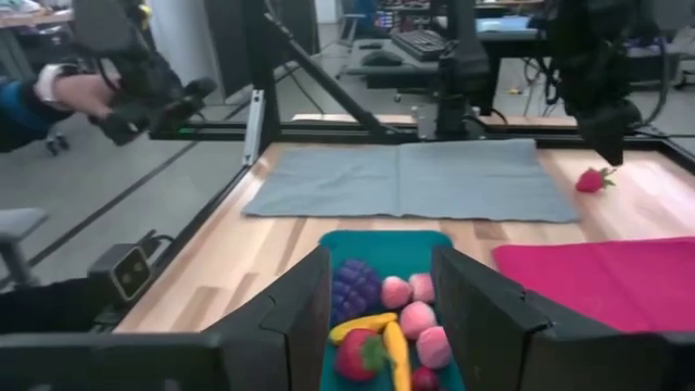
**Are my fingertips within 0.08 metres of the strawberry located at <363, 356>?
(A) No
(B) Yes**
A

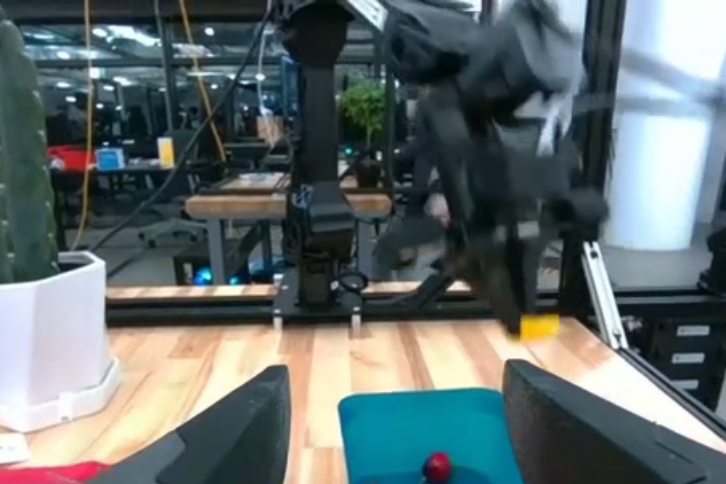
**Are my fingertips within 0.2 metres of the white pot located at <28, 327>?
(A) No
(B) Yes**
A

